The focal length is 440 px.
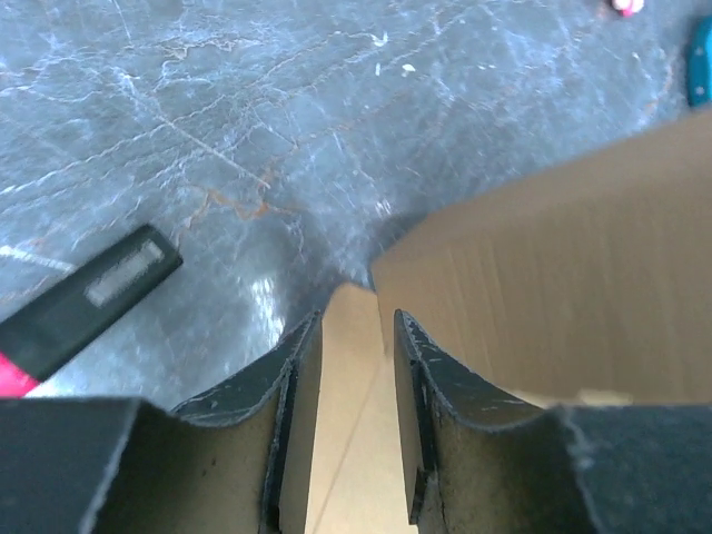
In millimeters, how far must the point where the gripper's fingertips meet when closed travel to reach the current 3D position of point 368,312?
100

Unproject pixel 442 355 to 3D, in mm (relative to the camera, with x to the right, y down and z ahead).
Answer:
(19, 21, 105)

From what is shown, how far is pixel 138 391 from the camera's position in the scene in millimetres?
193

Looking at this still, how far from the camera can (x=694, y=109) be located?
43.7 cm

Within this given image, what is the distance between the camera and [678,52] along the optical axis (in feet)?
1.432

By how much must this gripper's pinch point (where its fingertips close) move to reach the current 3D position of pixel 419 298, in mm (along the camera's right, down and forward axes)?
(30, -4, 64)

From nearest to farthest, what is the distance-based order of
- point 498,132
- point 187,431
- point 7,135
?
point 187,431, point 7,135, point 498,132

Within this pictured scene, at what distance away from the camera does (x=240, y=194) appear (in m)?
0.219

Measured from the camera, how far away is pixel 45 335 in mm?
166

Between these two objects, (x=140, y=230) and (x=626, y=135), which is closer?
(x=140, y=230)

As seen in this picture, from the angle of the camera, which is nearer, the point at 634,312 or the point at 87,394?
the point at 634,312

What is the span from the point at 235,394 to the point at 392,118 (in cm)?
22.0

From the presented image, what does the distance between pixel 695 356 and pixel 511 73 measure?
265 millimetres

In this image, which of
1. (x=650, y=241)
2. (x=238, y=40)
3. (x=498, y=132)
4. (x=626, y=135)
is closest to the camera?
(x=650, y=241)

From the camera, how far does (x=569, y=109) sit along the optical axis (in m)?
0.348

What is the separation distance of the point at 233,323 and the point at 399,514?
0.151 m

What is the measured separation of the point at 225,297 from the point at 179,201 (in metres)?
0.050

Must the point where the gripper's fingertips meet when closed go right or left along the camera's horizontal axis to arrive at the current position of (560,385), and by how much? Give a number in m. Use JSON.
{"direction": "right", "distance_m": 0.069}

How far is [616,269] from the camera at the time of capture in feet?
0.416

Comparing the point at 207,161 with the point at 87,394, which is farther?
the point at 207,161

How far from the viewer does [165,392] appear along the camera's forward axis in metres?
0.198

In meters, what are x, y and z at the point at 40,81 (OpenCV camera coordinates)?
(-0.134, -0.078, 0.180)

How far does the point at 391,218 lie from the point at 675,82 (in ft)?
1.234

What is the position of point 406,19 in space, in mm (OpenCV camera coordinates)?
(28, -157, 273)

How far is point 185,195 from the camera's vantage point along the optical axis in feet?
0.676

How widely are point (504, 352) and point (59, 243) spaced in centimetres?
18.8

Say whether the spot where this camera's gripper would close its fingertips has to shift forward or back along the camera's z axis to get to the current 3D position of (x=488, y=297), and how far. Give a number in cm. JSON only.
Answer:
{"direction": "forward", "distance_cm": 2.3}
